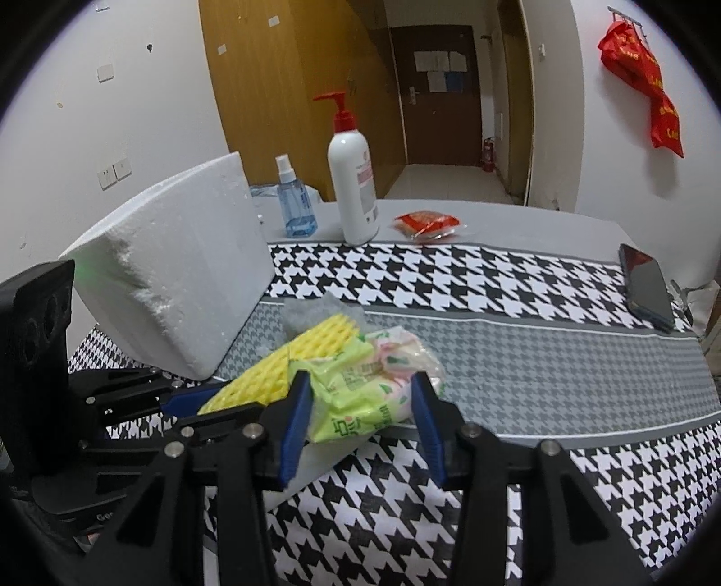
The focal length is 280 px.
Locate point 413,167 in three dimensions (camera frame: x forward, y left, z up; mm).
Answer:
(3330, -699, 1873)

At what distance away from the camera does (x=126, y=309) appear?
6.51 inches

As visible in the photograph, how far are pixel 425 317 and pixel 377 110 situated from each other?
2588mm

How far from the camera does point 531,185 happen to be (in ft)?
5.195

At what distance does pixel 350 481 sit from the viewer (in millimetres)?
148

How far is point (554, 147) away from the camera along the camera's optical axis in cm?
104.2

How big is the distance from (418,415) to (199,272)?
0.205 meters

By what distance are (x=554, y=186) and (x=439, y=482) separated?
5.507ft

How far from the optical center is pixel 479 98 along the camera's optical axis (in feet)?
8.208

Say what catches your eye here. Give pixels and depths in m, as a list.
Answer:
- houndstooth cloth [495, 288]: 0.257 m
- green tissue pack [360, 397]: 0.115 m

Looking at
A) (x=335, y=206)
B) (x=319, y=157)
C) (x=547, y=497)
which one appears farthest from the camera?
(x=319, y=157)

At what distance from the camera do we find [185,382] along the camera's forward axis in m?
0.225

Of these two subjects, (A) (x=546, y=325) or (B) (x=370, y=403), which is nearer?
(B) (x=370, y=403)

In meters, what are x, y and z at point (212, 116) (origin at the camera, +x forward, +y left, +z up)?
(1.145, 0.862, 1.103)

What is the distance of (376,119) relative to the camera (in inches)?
81.22

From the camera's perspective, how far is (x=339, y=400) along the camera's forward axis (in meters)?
0.115

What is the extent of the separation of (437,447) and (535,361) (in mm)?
164

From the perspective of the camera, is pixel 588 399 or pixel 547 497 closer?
pixel 547 497
